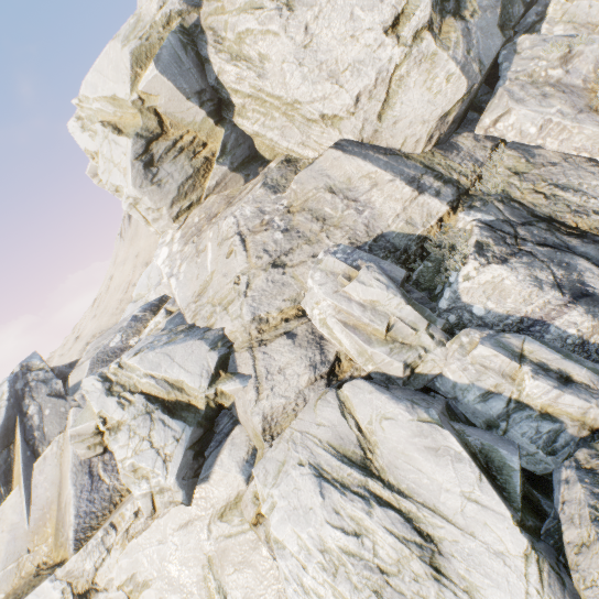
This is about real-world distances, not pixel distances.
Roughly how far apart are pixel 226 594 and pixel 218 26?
1891 centimetres

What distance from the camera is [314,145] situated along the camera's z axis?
14.1 meters

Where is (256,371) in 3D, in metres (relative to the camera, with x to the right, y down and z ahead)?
(-1.23, 2.05, 10.21)

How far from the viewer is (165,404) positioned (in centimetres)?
1071

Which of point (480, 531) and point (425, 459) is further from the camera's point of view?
point (425, 459)

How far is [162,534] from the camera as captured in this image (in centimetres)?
942

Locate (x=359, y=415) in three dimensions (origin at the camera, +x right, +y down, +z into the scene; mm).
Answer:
(1405, 2682, 8222)

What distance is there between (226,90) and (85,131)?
8.64 metres

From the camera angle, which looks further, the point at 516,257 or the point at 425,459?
the point at 516,257

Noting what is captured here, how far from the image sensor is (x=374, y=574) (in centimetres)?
608

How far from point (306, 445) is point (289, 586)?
2576 millimetres

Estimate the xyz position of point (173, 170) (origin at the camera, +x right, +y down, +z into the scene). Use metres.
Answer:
(-5.78, -5.98, 16.25)

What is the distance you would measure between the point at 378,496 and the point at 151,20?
18.8 meters

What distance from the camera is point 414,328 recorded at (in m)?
8.41

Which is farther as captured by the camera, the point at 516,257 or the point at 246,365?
the point at 246,365

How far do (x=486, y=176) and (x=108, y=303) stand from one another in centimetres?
4714

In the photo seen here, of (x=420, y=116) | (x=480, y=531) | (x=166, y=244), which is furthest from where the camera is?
(x=166, y=244)

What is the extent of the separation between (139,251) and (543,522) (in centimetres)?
5221

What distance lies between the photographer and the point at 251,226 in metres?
13.4

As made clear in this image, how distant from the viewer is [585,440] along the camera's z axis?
6419 mm

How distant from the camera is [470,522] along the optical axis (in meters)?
5.78

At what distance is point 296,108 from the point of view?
13.6m

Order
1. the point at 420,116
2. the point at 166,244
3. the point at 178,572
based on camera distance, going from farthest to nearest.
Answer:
the point at 166,244 > the point at 420,116 > the point at 178,572
